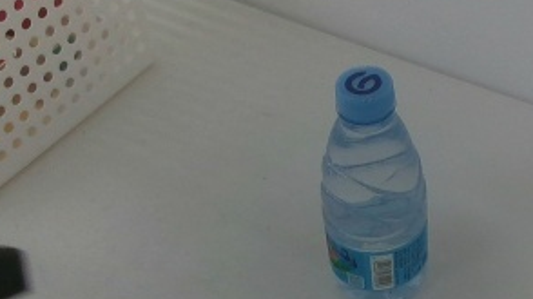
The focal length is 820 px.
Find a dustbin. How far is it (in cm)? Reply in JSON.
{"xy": [57, 26], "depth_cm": 60.7}
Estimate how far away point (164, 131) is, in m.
0.671
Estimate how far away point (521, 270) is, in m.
0.572
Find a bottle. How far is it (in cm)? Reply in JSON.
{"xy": [374, 189], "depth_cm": 45.8}
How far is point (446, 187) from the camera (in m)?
0.623
